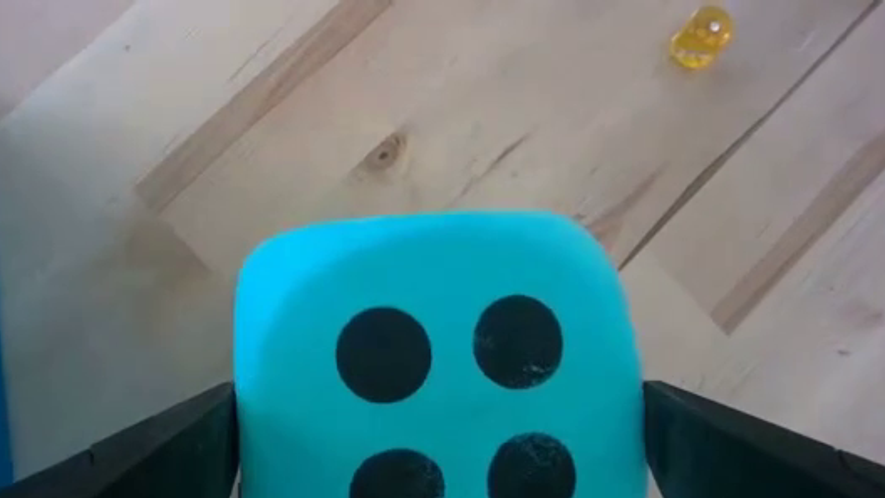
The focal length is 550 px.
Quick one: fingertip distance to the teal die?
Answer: around 0.010 m
